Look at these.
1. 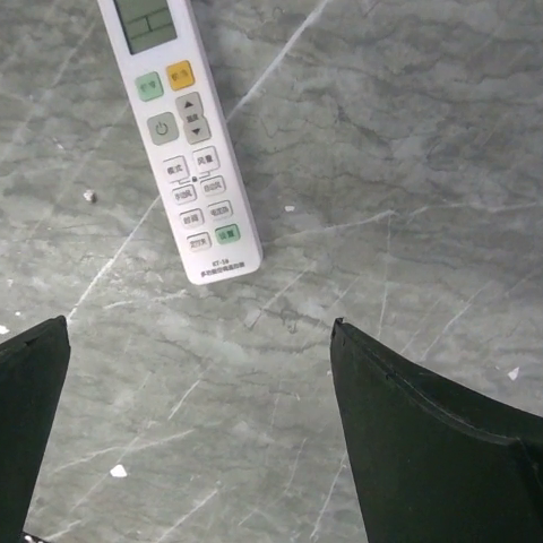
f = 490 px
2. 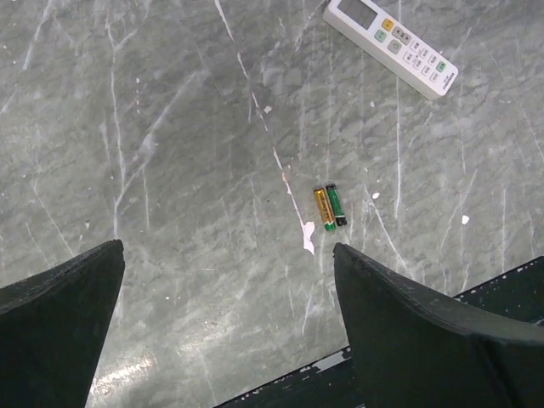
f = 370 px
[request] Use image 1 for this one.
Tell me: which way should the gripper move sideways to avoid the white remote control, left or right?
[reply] right
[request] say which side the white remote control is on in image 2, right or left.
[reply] right
